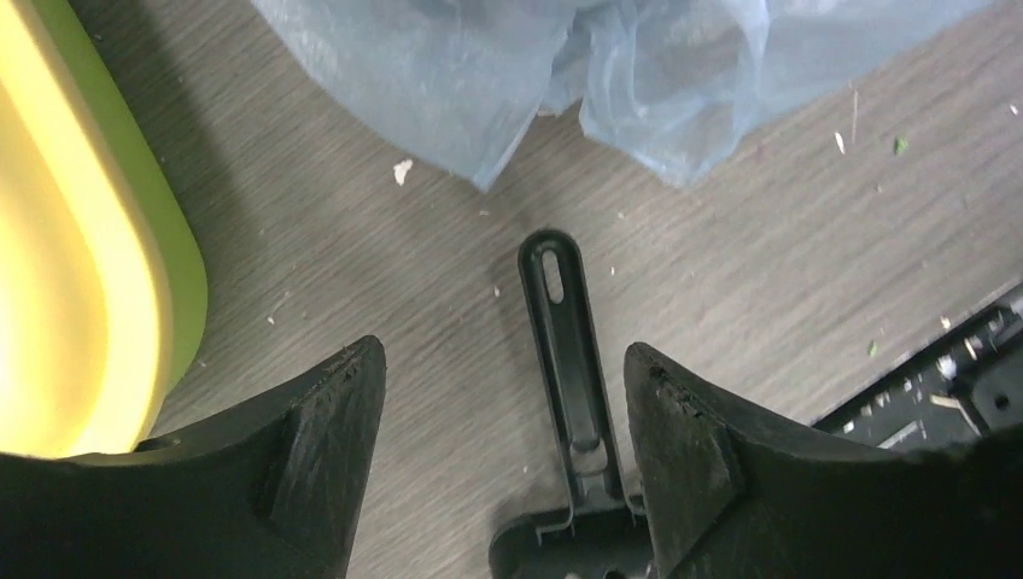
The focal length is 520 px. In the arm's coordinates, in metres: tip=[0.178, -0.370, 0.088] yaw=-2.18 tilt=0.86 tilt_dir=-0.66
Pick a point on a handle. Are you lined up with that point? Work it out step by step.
Handle: at (562, 320)
Where the gripper would land, going straight down: (496, 332)
Gap right in the picture ≈ 0.023 m
Gap up in the picture ≈ 0.007 m
Picture right, in the arm's axes = (cos(yaw), sin(yaw)) = (cos(-2.18), sin(-2.18)) = (-0.572, -0.820)
Picture up, in the arm's axes = (-sin(yaw), cos(yaw)) = (0.820, -0.572)
Move = gap right * picture right + gap up * picture up = 0.023 * (-0.572, -0.820) + 0.007 * (0.820, -0.572) = (-0.007, -0.023) m
New position = tip + move = (0.178, -0.370) + (-0.007, -0.023) = (0.171, -0.393) m
Length of the move = sqrt((-0.007)^2 + (-0.023)^2) = 0.024 m
Lined up (within 0.02 m)? 0.024 >= 0.02, so no
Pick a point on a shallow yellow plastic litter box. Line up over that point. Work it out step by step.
Shallow yellow plastic litter box: at (100, 262)
Where the gripper would land, going straight down: (496, 332)
Gap right in the picture ≈ -0.103 m
Gap up in the picture ≈ 0.026 m
Picture right, in the arm's axes = (cos(yaw), sin(yaw)) = (cos(-2.18), sin(-2.18)) = (-0.572, -0.820)
Picture up, in the arm's axes = (-sin(yaw), cos(yaw)) = (0.820, -0.572)
Move = gap right * picture right + gap up * picture up = -0.103 * (-0.572, -0.820) + 0.026 * (0.820, -0.572) = (0.080, 0.070) m
New position = tip + move = (0.178, -0.370) + (0.080, 0.070) = (0.258, -0.300) m
Length of the move = sqrt(0.080^2 + 0.070^2) = 0.106 m
Lined up to begin with (within 0.02 m)? 0.106 >= 0.02, so no
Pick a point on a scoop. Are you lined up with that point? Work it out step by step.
Scoop: at (580, 542)
Where the gripper would land, going straight down: (496, 332)
Gap right in the picture ≈ 0.032 m
Gap up in the picture ≈ -0.080 m
Picture right, in the arm's axes = (cos(yaw), sin(yaw)) = (cos(-2.18), sin(-2.18)) = (-0.572, -0.820)
Picture up, in the arm's axes = (-sin(yaw), cos(yaw)) = (0.820, -0.572)
Move = gap right * picture right + gap up * picture up = 0.032 * (-0.572, -0.820) + (-0.080) * (0.820, -0.572) = (-0.084, 0.020) m
New position = tip + move = (0.178, -0.370) + (-0.084, 0.020) = (0.094, -0.350) m
Length of the move = sqrt((-0.084)^2 + 0.020^2) = 0.086 m
Lined up (within 0.02 m)? 0.086 >= 0.02, so no
